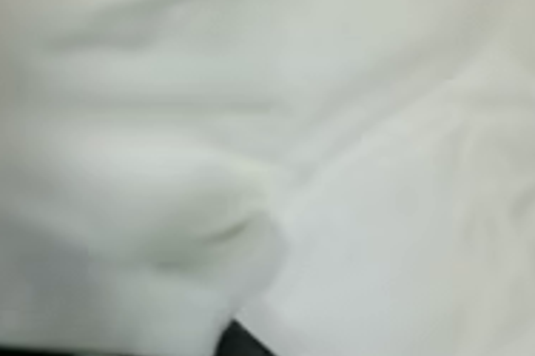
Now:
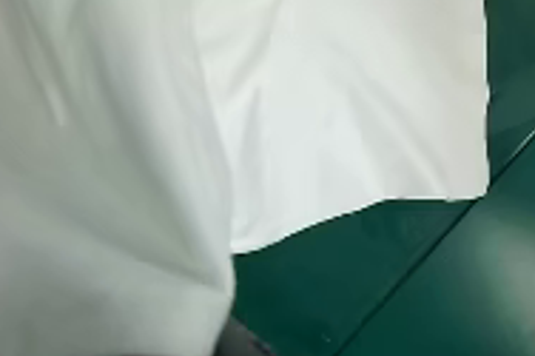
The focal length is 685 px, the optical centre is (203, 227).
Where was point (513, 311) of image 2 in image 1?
out of view
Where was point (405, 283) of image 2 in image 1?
out of view
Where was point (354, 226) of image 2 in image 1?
out of view
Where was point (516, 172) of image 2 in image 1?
out of view
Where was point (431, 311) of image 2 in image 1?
out of view
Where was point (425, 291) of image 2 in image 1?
out of view
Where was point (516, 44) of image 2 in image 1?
out of view
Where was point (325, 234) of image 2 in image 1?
out of view
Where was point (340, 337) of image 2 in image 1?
out of view
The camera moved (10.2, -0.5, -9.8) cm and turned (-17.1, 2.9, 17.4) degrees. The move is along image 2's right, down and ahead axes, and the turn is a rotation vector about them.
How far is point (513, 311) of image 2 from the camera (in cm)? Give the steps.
Same point in image 1: out of view, so can't triangulate
Depth ≈ 52.5 cm
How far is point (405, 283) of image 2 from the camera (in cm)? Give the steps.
Same point in image 1: out of view, so can't triangulate
Depth ≈ 48.2 cm
